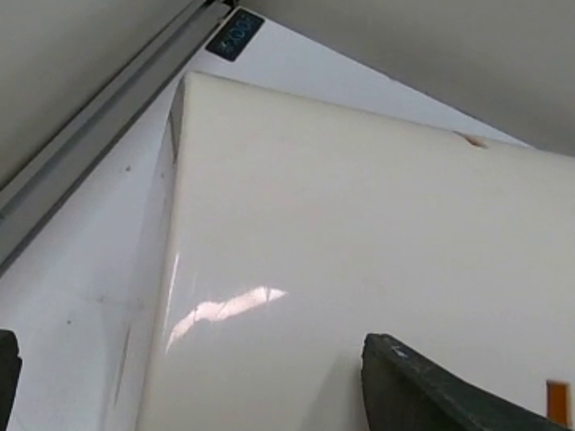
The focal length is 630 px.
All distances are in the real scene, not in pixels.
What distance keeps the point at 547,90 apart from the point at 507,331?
68.2 centimetres

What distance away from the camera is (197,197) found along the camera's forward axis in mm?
165

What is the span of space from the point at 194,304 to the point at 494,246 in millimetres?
94

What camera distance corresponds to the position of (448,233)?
18.9cm

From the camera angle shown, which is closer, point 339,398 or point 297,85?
point 339,398

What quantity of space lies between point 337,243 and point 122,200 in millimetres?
347

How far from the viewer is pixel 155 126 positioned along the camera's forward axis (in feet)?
1.846

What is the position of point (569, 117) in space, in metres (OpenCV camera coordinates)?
(0.330, -0.114, 0.799)

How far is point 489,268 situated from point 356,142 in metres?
0.057

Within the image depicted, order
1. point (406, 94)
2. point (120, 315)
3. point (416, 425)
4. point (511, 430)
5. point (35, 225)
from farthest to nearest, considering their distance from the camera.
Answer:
1. point (406, 94)
2. point (35, 225)
3. point (120, 315)
4. point (416, 425)
5. point (511, 430)

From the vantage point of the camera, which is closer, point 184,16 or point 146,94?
point 146,94

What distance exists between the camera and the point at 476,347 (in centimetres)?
16.8

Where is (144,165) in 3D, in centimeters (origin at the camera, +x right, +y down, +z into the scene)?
(-12.0, -4.2, 52.3)

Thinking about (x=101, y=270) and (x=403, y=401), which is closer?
(x=403, y=401)

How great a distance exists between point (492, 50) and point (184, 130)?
0.671m

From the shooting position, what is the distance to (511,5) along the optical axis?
2.444ft

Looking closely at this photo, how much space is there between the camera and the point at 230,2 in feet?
2.643

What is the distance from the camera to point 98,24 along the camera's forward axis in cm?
52.3

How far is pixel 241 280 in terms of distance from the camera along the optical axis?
155mm

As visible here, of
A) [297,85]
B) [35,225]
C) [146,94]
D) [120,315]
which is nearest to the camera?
[120,315]

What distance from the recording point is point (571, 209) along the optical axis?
217 millimetres

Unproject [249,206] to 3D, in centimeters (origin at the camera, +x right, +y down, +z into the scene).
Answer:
(-1.0, -0.2, 17.0)

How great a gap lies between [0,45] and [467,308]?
34.4cm
